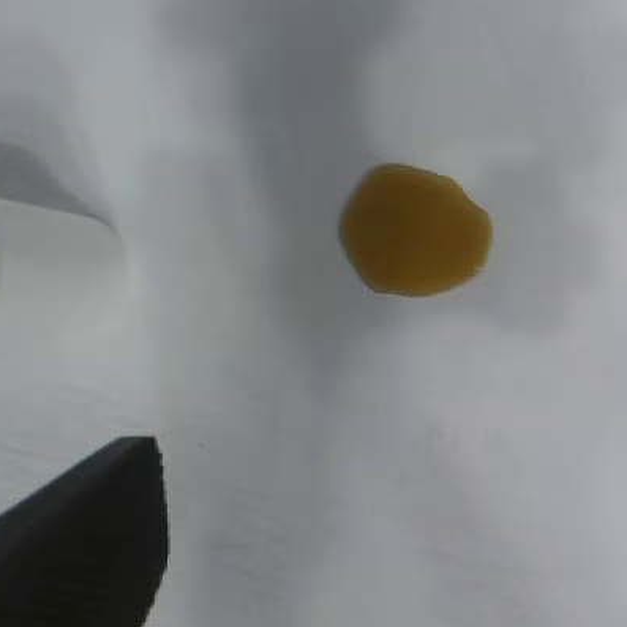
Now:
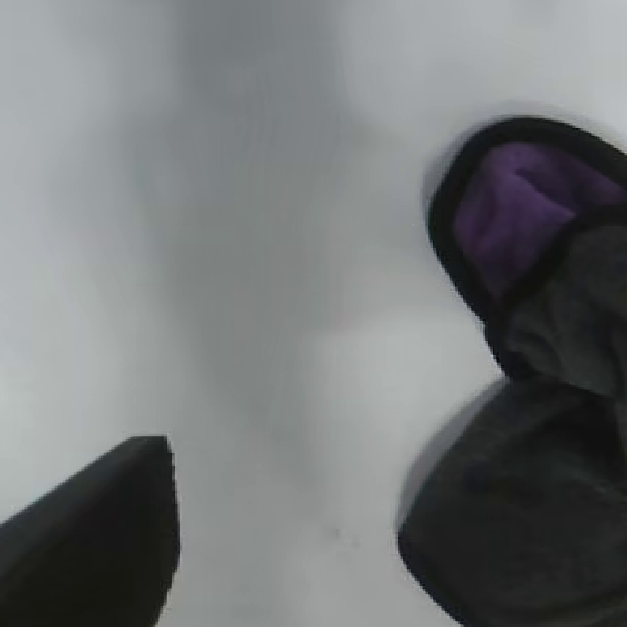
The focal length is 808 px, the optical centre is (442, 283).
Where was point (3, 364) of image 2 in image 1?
[161, 262]
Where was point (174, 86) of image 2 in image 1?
[351, 26]
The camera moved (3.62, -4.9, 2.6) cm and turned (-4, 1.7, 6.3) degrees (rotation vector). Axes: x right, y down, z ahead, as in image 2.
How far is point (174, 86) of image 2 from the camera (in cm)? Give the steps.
Same point in image 1: (351, 26)
Lens distortion: small
With the camera's turn undone = (351, 26) rotated by (4, -1.7, -6.3) degrees = (292, -25)
Parallax in x = 292 - 174 = 118 px
Pixels from centre = 292 - 442 = -150 px
Depth = (focal length * move right - pixels from centre * move ahead) / parallax = (808 * 3.62 - (-150) * 2.6) / 118 = (2924.96 - (-390)) / 118 = 3314.96 / 118 = 28.1 cm
